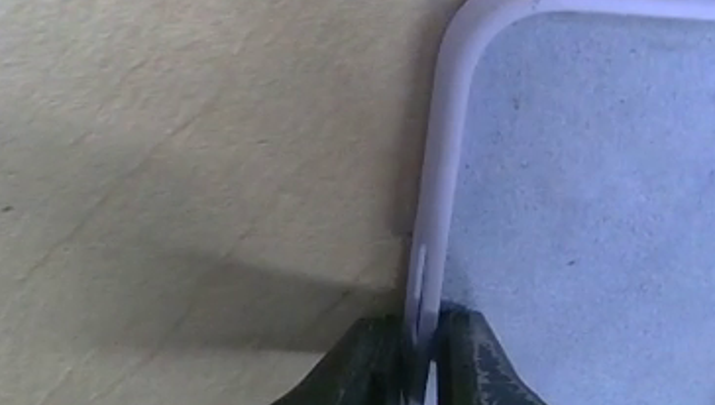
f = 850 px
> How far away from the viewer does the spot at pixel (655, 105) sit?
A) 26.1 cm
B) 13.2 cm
B) 13.2 cm
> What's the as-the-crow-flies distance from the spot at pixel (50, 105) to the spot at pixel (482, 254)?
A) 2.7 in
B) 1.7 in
A) 2.7 in
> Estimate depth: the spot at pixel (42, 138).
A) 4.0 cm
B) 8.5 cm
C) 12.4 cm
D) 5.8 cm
C) 12.4 cm
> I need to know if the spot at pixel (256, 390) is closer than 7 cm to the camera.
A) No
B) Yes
A) No
